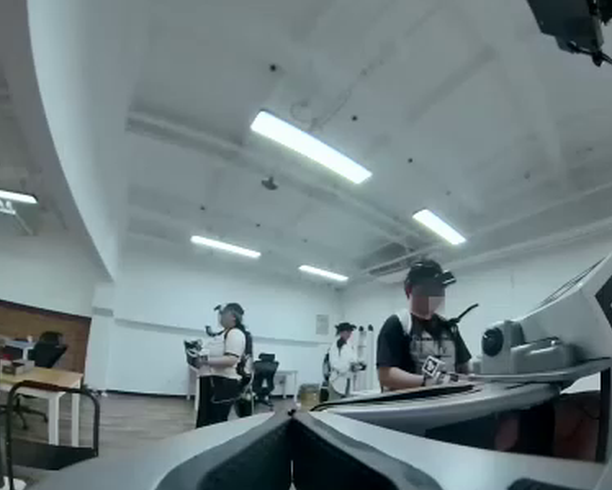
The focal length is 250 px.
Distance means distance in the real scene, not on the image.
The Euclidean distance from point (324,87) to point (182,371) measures 501 centimeters.
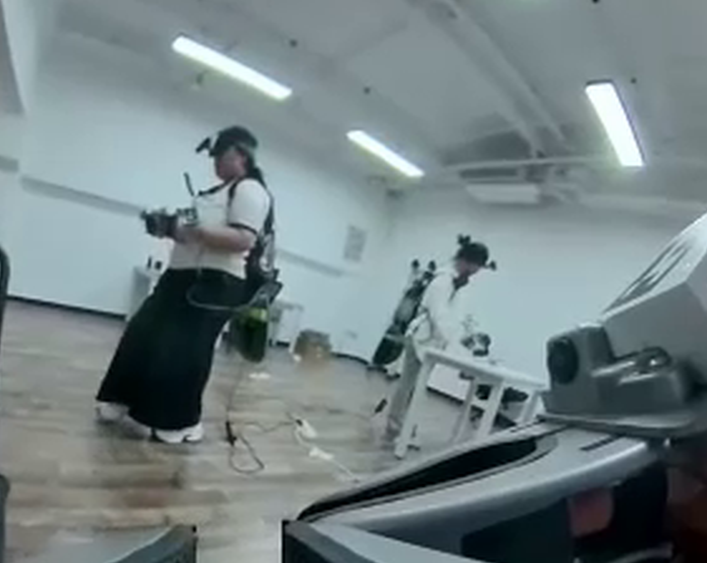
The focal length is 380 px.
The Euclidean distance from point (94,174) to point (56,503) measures 389 centimeters.
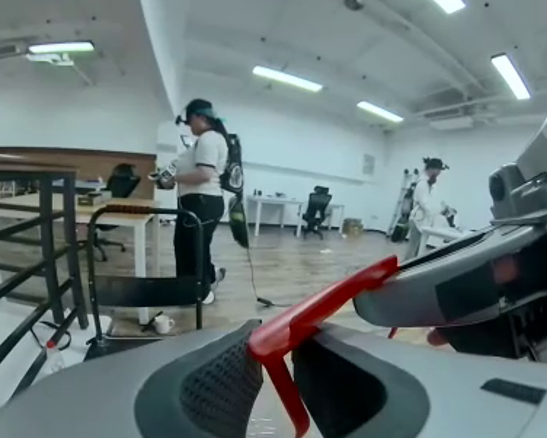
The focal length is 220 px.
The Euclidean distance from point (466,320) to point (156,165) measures 470 centimeters.
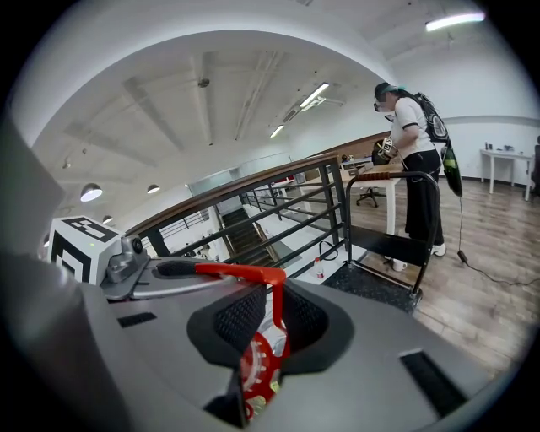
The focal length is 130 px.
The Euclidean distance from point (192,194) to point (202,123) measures 347 centimeters.
